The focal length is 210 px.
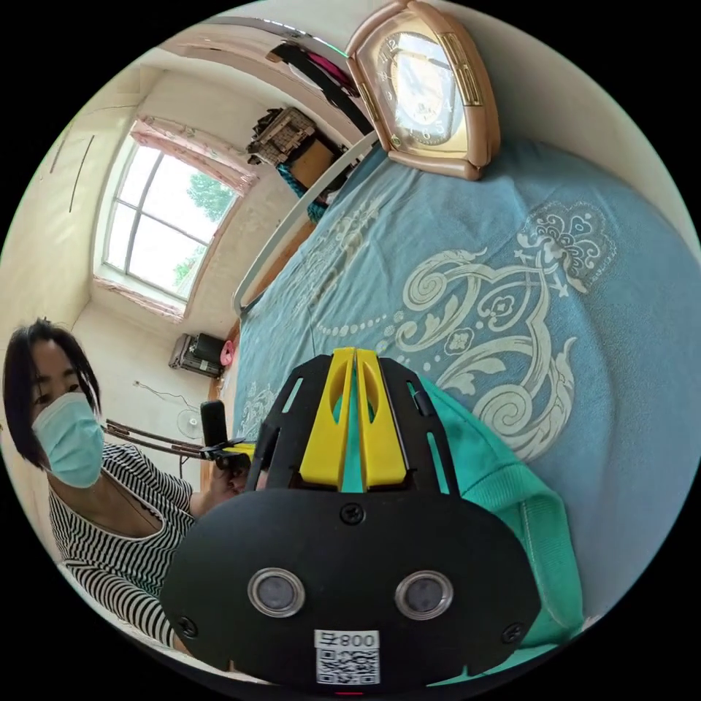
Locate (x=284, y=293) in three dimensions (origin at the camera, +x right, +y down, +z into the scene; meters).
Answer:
(-0.287, -0.261, 0.797)

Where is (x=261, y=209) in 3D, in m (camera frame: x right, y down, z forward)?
(-1.567, -2.472, 2.742)

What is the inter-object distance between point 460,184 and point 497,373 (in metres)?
0.414

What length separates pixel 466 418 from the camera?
215mm

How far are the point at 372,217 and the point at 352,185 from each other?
36.5 cm

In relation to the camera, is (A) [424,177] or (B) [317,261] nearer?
(A) [424,177]

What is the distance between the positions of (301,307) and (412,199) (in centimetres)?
45.0

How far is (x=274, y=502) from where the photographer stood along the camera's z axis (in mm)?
47

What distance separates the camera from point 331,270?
56.3cm

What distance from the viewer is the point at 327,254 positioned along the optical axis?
0.636m

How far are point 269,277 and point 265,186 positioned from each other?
1.687 m

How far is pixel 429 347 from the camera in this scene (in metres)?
0.287

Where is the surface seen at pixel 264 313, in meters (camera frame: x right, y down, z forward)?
(-0.415, -0.199, 0.891)

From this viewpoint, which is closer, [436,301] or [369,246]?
[436,301]

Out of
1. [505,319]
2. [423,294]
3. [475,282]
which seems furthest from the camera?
[423,294]

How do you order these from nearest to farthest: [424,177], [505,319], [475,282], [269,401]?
[505,319] < [475,282] < [424,177] < [269,401]

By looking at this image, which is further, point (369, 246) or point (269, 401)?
point (269, 401)

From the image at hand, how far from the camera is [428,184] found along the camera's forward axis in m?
0.388

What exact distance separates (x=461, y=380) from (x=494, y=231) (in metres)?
0.249

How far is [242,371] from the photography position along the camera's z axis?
34.45 inches

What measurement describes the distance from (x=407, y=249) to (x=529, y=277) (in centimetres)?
24.8

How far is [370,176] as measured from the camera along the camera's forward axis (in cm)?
59.7

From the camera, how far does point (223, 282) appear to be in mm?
3539
